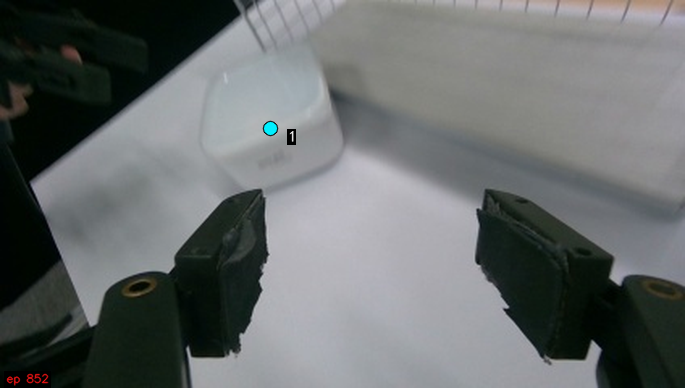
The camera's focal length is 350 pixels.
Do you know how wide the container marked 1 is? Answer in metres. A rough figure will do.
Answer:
0.11
